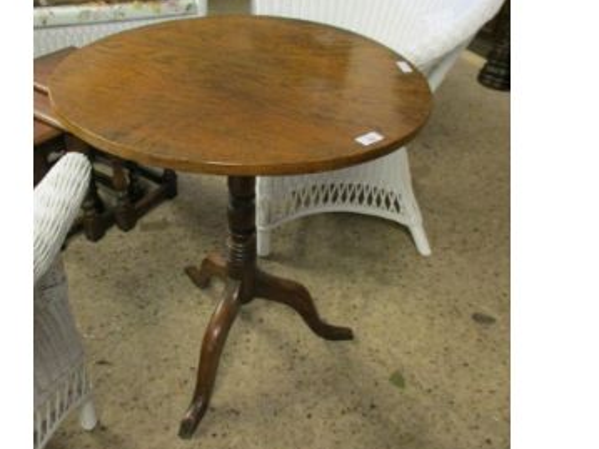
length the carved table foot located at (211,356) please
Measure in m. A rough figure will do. 0.3 m.
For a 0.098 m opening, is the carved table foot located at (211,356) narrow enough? yes
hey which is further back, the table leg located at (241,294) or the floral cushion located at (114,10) That would be the floral cushion.
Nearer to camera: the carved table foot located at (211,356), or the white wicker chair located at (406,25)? The carved table foot is closer to the camera.
